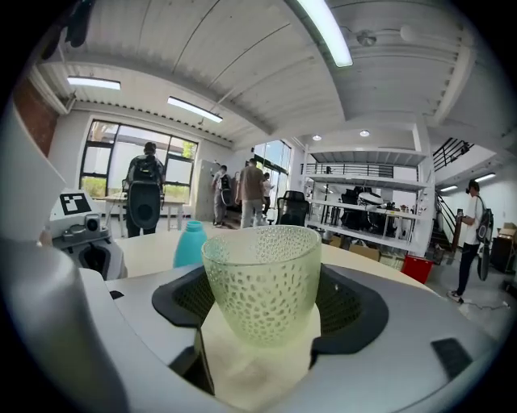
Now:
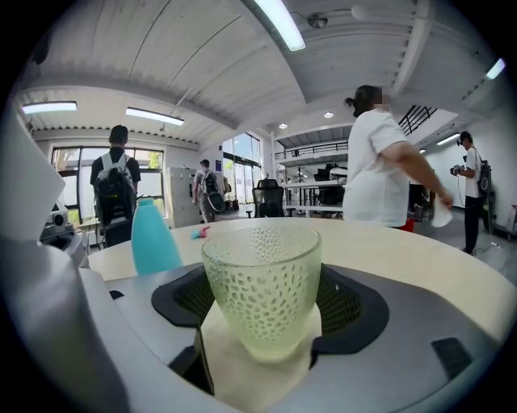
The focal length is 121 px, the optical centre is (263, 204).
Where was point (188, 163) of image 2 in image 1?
[220, 159]
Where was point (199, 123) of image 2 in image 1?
[237, 123]
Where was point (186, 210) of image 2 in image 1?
[209, 203]
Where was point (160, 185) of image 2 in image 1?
[189, 175]
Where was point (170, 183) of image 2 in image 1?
[200, 175]
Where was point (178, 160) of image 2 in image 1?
[210, 155]
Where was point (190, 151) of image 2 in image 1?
[223, 148]
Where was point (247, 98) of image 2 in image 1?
[287, 106]
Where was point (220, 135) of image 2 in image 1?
[254, 138]
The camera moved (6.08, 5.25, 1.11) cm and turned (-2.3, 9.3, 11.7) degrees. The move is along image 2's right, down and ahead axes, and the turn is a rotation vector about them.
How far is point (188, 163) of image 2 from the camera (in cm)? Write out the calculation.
Same point in image 1: (220, 159)
Lens distortion: too large to triangulate
Estimated depth ≈ 378.8 cm
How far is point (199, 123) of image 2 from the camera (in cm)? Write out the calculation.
Same point in image 1: (237, 123)
Lens distortion: too large to triangulate
Estimated depth ≈ 276.3 cm
